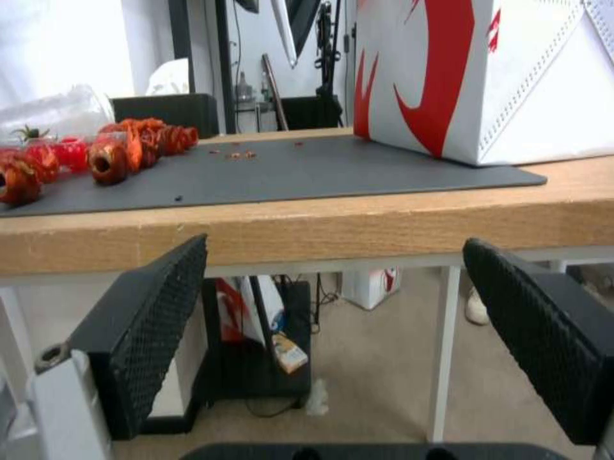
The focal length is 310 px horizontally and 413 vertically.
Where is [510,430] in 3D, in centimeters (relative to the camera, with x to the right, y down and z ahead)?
(64.4, 48.3, 98.9)

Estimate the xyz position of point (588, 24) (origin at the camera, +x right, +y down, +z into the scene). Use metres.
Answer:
(0.217, -0.120, 0.241)

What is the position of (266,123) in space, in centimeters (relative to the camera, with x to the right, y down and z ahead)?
(-30.5, -57.5, 223.6)

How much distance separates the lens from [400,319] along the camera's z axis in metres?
1.541

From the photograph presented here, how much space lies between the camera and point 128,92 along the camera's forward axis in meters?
0.801

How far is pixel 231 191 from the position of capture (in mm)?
238

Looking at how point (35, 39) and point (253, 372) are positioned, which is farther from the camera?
point (253, 372)

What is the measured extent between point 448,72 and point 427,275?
176.2 cm

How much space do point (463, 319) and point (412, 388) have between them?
1.618ft

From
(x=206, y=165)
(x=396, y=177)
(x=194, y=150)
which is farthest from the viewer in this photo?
(x=194, y=150)

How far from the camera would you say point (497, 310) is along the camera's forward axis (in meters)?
0.103

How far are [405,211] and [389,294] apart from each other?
162.5cm

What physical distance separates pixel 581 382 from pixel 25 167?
0.315 metres

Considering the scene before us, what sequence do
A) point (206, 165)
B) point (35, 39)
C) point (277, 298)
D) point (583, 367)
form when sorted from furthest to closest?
point (277, 298)
point (35, 39)
point (206, 165)
point (583, 367)

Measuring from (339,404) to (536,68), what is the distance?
3.473 feet

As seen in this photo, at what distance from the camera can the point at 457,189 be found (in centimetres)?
20.4

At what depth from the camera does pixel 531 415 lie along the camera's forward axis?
1.031 m

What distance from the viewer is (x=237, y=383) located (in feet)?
3.793

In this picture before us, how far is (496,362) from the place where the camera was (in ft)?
4.095

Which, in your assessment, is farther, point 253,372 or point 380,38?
point 253,372

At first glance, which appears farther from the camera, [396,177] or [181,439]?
[181,439]

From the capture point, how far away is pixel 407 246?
18.3cm

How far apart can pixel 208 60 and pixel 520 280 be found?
50.58 inches
